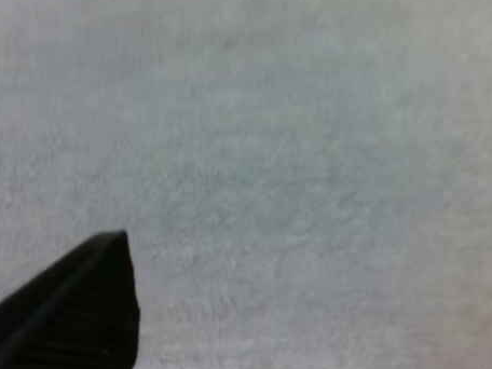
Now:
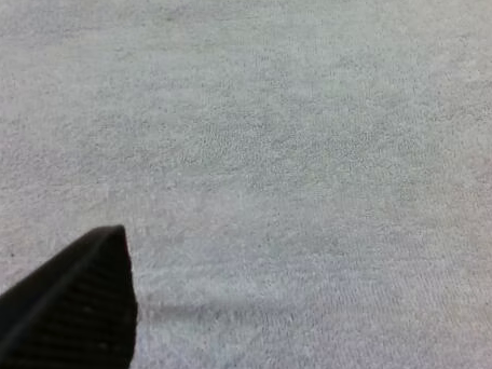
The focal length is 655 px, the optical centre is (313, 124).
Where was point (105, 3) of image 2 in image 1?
[161, 26]
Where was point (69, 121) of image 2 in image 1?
[146, 174]
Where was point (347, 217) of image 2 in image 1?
[417, 287]
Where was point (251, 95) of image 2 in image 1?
[316, 141]
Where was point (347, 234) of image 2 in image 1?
[418, 307]
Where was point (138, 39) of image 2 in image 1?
[199, 72]
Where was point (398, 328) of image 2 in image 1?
out of view
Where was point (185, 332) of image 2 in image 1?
out of view
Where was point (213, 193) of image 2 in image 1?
[288, 259]
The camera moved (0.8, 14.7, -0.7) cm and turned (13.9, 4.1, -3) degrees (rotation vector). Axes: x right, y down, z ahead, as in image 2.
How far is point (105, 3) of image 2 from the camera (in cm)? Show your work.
In image 1: (161, 26)
Lens distortion: small
Corrected for the turn = (161, 26) rotated by (-13.9, -4.1, 3) degrees = (113, 176)
Disparity in y = 176 - 3 = 173 px
Pixels from centre = 176 - 124 = 52 px
Depth = (focal length * move down - pixels from centre * move ahead) / disparity = (655 * 14.7 - 52 * (-0.7)) / 173 = (9628.5 - (-36.4)) / 173 = 9664.9 / 173 = 55.9 cm
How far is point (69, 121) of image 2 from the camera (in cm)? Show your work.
In image 1: (146, 174)
Lens distortion: small
Corrected for the turn = (146, 174) rotated by (-13.9, -4.1, 3) degrees = (78, 332)
Disparity in y = 332 - 121 = 211 px
Pixels from centre = 332 - 124 = 208 px
Depth = (focal length * move down - pixels from centre * move ahead) / disparity = (655 * 14.7 - 208 * (-0.7)) / 211 = (9628.5 - (-145.6)) / 211 = 9774.1 / 211 = 46.3 cm
